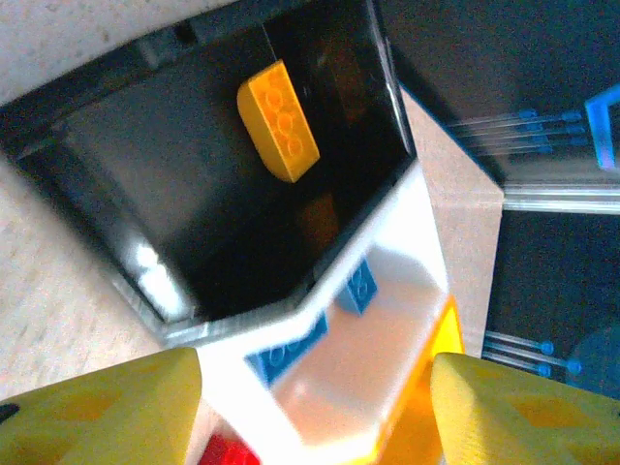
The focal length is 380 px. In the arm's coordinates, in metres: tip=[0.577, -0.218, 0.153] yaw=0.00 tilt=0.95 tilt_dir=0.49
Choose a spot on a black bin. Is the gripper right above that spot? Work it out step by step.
Black bin: pixel (127, 174)
Spot straight below the gripper: (127, 299)
Error right in the image ≈ 0.014 m
Error up in the image ≈ 0.055 m
Image right, in the arm's axes = (cos(yaw), sin(yaw)) = (cos(0.00), sin(0.00)) = (1.000, 0.000)
Image up, in the arm's axes = (-sin(yaw), cos(yaw)) = (0.000, 1.000)
Move = error right * image right + error up * image up = 0.014 * (1.000, 0.000) + 0.055 * (0.000, 1.000) = (0.014, 0.055) m
Goal = tip + move = (0.577, -0.218) + (0.014, 0.055) = (0.591, -0.163) m
Length of the move = sqrt(0.014^2 + 0.055^2) = 0.057 m
Lined up (within 0.02 m)? 0.057 >= 0.02, so no
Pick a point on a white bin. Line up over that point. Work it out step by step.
White bin: pixel (388, 329)
Spot straight below the gripper: (127, 299)
Error right in the image ≈ 0.185 m
Error up in the image ≈ -0.056 m
Image right, in the arm's axes = (cos(yaw), sin(yaw)) = (cos(0.00), sin(0.00)) = (1.000, 0.000)
Image up, in the arm's axes = (-sin(yaw), cos(yaw)) = (0.000, 1.000)
Move = error right * image right + error up * image up = 0.185 * (1.000, 0.000) + (-0.056) * (0.000, 1.000) = (0.185, -0.056) m
Goal = tip + move = (0.577, -0.218) + (0.185, -0.056) = (0.762, -0.274) m
Length of the move = sqrt(0.185^2 + (-0.056)^2) = 0.193 m
Lined up before the move (within 0.02 m)? 0.193 >= 0.02, so no
